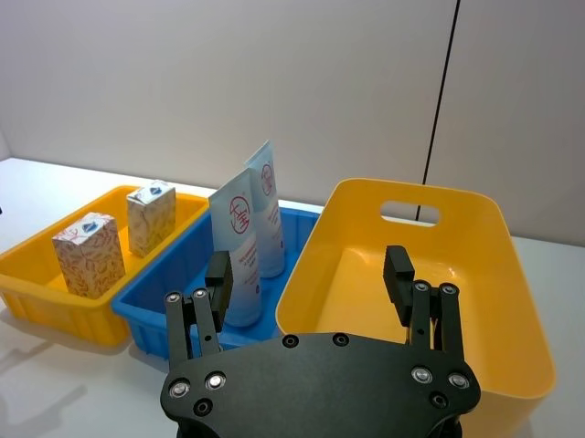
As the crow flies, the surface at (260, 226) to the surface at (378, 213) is 14.4 cm.
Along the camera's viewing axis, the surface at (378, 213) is 43.7 cm out.
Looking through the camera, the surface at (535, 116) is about 44.7 cm away.
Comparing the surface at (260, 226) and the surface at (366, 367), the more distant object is the surface at (260, 226).
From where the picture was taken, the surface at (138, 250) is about 49.3 cm away.
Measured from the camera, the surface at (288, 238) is 49.9 cm away.
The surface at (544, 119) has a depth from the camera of 44.6 cm.
